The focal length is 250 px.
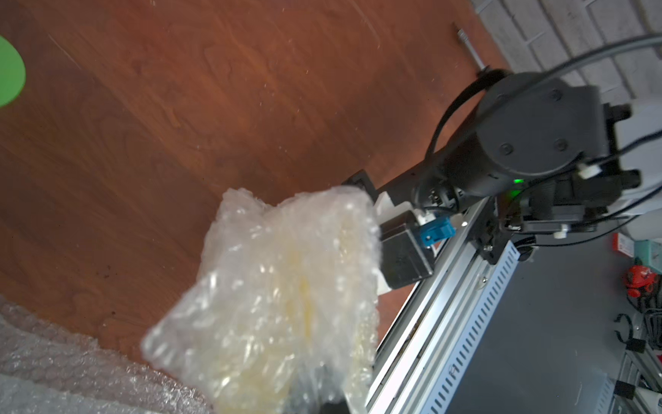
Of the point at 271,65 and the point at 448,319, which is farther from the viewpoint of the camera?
the point at 448,319

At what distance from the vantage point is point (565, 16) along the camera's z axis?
50.1cm

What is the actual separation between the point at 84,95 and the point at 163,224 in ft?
0.46

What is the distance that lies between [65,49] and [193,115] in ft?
0.41

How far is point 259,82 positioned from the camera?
1.050 feet

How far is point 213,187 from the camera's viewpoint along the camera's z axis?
11.08 inches

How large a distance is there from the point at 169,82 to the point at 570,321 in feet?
2.56

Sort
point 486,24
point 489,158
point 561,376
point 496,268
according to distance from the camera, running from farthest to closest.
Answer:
point 486,24 > point 561,376 > point 496,268 > point 489,158

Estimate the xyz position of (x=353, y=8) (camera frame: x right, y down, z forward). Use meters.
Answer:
(0.033, -0.279, 0.399)

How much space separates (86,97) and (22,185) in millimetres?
95

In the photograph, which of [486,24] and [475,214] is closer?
[475,214]

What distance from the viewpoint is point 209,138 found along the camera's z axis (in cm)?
28.6

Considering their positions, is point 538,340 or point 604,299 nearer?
point 538,340

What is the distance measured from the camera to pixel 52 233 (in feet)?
0.71

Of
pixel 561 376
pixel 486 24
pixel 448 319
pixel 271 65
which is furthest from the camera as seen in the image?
pixel 486 24

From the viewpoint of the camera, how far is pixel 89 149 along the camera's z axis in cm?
23.8

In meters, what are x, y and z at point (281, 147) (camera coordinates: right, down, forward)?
(-0.064, -0.070, 0.321)

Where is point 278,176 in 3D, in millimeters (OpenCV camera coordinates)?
(-66, -35, 315)

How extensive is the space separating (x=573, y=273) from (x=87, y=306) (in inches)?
31.45

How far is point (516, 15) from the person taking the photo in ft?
1.75

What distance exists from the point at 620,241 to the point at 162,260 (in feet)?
3.03

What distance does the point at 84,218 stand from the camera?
0.23 metres

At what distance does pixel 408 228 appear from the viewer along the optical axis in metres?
0.14
